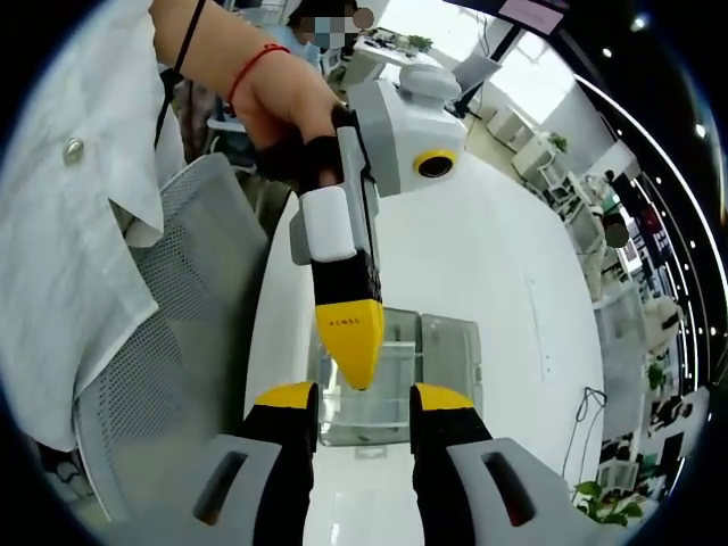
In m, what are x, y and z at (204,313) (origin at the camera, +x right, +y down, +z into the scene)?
(-0.164, 0.036, 0.205)

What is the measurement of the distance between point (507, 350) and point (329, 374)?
0.34 m

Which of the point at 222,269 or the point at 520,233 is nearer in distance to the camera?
the point at 222,269

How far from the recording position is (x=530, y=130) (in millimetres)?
2780

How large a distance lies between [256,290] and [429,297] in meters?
0.26

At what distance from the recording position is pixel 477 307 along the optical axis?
1.319 feet

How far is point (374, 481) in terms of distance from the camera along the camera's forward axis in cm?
22.3

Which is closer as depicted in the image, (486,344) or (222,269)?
(222,269)

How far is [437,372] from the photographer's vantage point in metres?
0.29

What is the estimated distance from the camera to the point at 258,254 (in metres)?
0.30

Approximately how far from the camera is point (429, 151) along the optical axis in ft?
0.40

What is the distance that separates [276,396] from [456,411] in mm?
71

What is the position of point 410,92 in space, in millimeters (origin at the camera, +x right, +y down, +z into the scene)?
(26, -105, 105)

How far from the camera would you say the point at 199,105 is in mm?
545

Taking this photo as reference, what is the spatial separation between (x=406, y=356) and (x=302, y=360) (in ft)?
0.44

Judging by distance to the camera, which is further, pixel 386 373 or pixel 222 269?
pixel 386 373

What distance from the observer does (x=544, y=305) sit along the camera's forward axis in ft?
1.65

